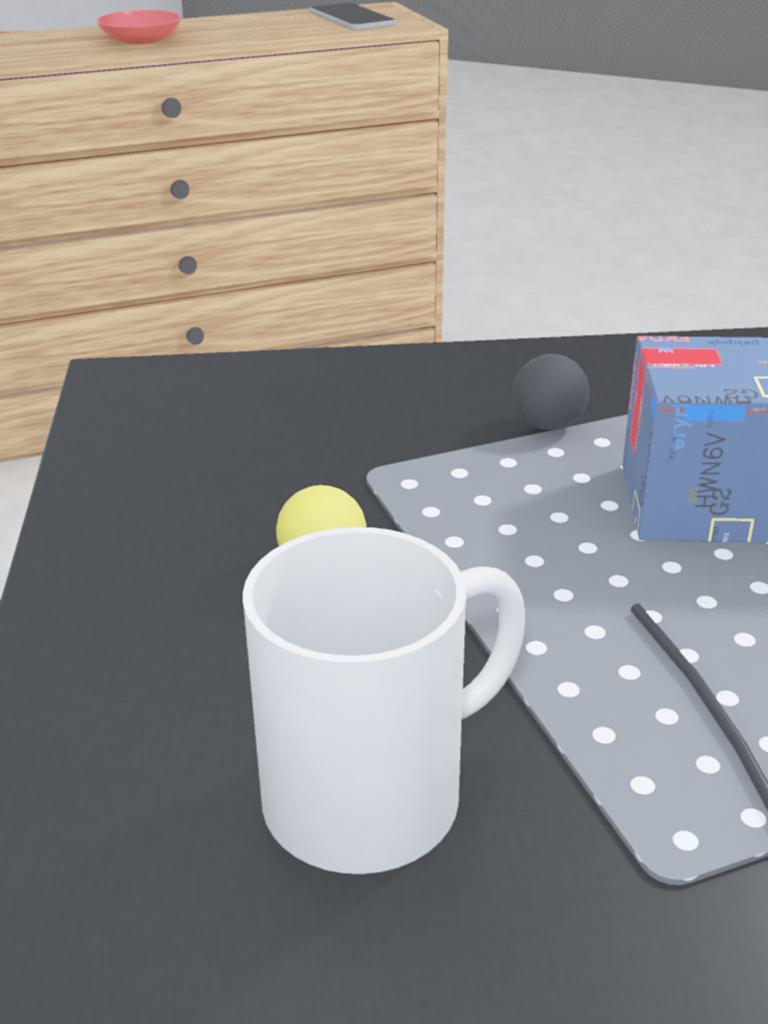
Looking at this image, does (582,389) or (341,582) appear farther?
(582,389)

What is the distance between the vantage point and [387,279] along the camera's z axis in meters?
1.93

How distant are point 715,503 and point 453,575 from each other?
22.0 cm

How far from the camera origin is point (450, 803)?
0.44 metres

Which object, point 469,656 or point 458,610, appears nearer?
point 458,610

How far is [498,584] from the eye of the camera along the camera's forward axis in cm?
44.1

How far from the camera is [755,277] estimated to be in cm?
246.5

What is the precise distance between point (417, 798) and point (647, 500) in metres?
0.23

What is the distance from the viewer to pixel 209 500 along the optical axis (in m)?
0.64

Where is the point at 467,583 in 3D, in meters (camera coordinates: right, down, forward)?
(0.030, 0.026, 0.433)

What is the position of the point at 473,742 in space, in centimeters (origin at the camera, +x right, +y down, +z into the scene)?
(3.6, 9.3, 48.6)

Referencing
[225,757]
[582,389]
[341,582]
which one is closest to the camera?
[341,582]

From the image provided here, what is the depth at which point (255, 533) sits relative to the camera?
0.61 metres

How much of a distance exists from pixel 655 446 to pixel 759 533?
0.07 meters

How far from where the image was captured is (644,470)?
58.5 centimetres

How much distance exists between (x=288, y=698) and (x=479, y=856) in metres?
0.10

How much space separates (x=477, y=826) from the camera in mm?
449
